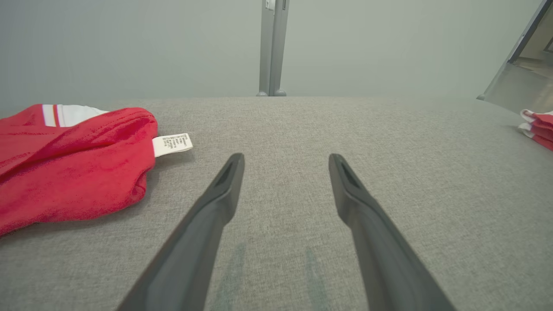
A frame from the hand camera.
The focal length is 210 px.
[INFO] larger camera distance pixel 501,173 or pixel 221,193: pixel 501,173
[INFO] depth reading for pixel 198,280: 60 millimeters
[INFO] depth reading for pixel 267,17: 554 millimeters
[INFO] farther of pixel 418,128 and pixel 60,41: pixel 60,41
